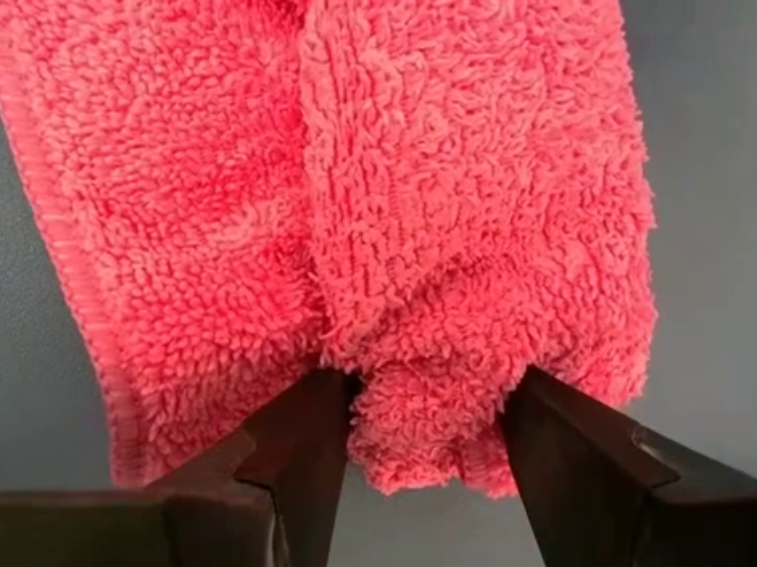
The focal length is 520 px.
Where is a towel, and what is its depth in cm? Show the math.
Pixel: (337, 190)
Edge pixels: (49, 248), (645, 248)
Size in the image = 645 - 49 = 596 px
Physical size ≈ 10.9 cm
Distance from the camera = focal length * physical size / size in the image = 520 * 10.9 / 596 = 9.5 cm
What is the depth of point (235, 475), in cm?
6.1
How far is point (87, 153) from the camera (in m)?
0.09
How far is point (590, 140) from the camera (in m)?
0.10
